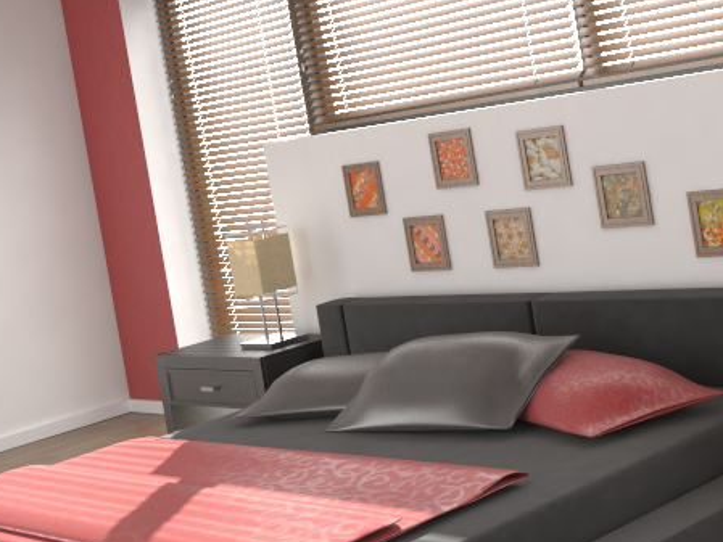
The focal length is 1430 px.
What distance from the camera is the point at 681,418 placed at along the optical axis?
3850 mm

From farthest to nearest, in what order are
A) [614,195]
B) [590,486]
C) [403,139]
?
1. [403,139]
2. [614,195]
3. [590,486]

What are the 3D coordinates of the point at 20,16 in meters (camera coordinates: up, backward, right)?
(1.22, -6.72, -1.64)

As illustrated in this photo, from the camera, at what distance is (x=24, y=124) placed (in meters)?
6.73

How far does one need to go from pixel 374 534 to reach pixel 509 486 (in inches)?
17.7

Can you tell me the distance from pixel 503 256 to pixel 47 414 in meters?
2.79

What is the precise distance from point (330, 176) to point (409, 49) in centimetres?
58

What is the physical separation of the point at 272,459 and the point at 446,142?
4.99 ft

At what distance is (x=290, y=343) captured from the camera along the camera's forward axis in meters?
5.56

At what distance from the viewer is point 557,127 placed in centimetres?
464

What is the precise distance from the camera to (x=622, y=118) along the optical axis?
446cm

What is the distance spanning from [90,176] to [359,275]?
203 cm

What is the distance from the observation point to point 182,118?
262 inches

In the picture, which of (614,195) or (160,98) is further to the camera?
(160,98)

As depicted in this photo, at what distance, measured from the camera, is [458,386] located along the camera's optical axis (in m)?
4.09

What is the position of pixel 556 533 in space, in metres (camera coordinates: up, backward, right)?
(-0.59, -3.29, 0.44)

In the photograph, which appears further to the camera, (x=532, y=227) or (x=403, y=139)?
(x=403, y=139)

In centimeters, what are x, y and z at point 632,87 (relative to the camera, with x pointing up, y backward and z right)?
(57, -441, 83)

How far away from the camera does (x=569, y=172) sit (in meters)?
4.64

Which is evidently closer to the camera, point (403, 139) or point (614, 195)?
point (614, 195)

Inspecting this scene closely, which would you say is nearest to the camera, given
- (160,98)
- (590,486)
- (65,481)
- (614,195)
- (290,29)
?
(590,486)

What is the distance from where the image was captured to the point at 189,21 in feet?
21.5

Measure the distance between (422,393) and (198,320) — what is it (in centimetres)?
277
